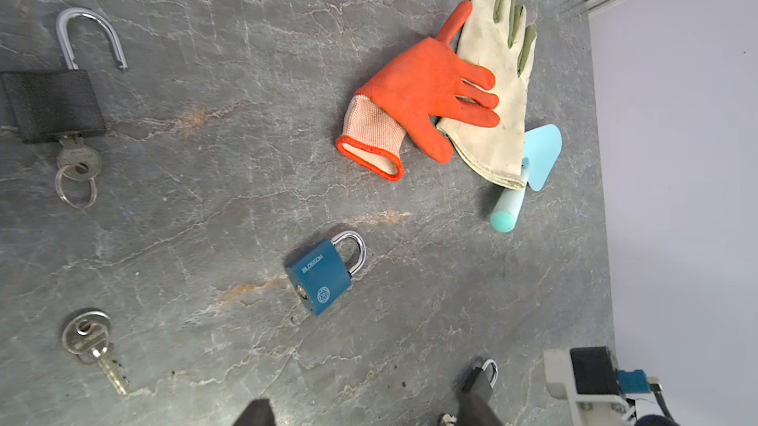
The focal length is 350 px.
the on-screen vertical direction for getting the blue padlock at 324,271 to the black padlock at 53,105 is up
toward the blue padlock at 324,271, the camera-relative depth direction for the black padlock at 53,105: farther
The blue padlock at 324,271, when compared with the black padlock at 53,105 in the photo, sits on the right.
